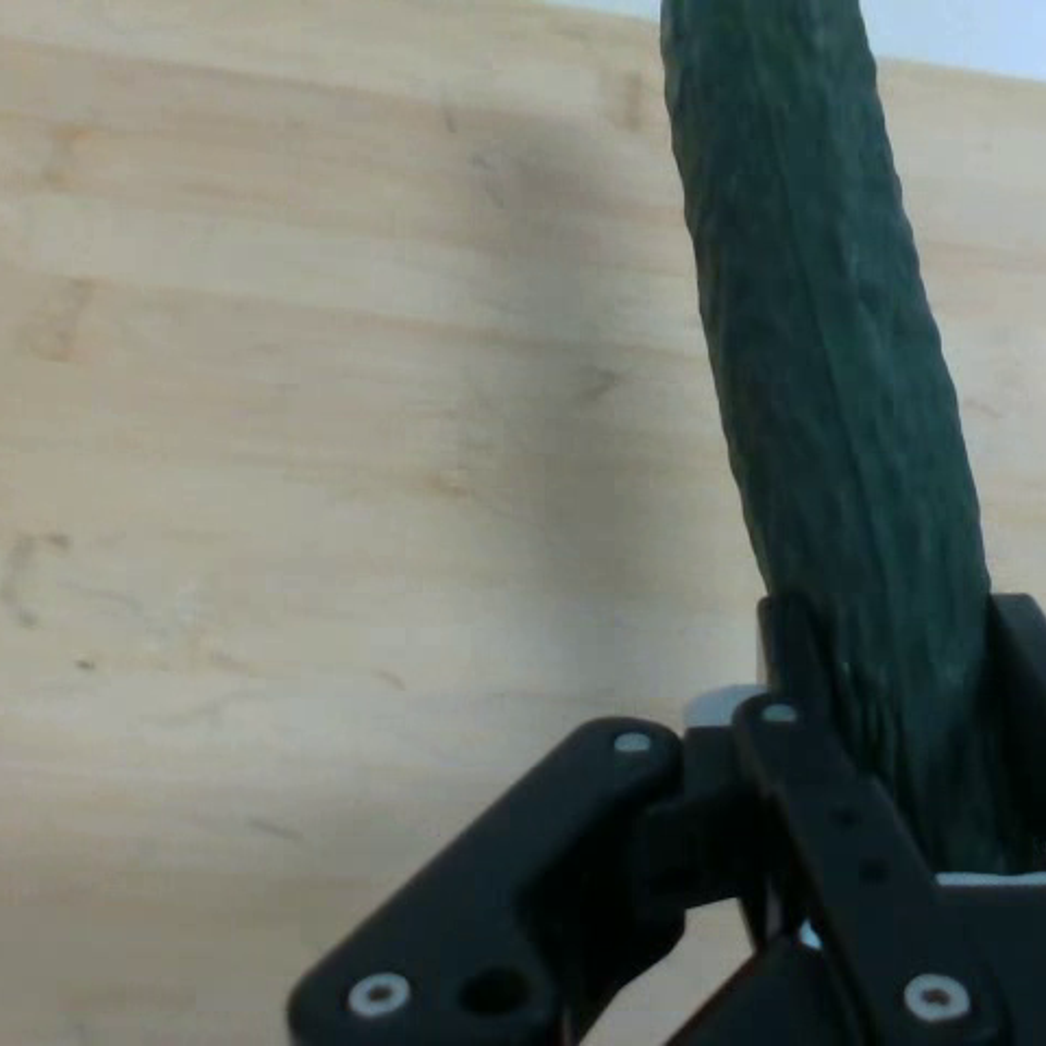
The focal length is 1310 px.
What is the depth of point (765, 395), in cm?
19.1
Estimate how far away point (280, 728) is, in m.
0.27
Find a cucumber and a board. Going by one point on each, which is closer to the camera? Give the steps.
Cucumber: pixel (824, 371), depth ~ 18.8 cm
Board: pixel (314, 436), depth ~ 30.7 cm
Depths: 18.8 < 30.7
Answer: cucumber
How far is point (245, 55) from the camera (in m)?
0.36
